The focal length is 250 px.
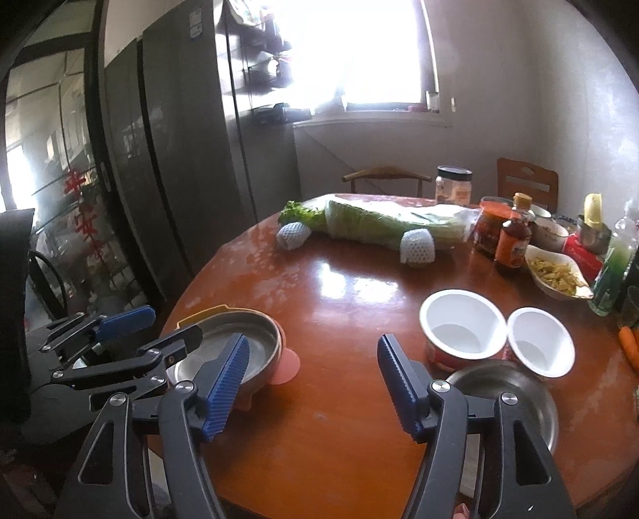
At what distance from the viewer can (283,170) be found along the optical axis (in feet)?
4.115

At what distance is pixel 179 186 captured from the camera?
96.9cm

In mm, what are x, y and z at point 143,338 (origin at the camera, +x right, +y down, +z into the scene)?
(-1091, 473, 1190)

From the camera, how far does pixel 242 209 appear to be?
37.36 inches

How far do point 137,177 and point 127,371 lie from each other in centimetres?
139.0

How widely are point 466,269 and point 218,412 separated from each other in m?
0.452

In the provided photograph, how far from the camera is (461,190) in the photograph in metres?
0.519

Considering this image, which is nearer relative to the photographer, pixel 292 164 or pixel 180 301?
pixel 180 301

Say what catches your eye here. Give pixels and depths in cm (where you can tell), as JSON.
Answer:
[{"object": "steel bowl", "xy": [532, 402]}, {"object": "small white bowl", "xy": [538, 340]}, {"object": "carrot", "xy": [629, 346]}, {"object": "pink plate", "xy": [289, 364], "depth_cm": 24.2}]

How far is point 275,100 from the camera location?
105.5cm

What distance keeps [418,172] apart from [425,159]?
0.088 m

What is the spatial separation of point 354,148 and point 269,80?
61.6cm

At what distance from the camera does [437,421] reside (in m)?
0.058

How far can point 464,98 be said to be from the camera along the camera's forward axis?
0.972m

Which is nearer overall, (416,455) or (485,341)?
(416,455)

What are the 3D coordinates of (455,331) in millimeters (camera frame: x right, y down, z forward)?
(180, 92, 281)

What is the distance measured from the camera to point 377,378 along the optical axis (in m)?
0.246

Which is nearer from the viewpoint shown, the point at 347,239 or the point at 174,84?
the point at 347,239
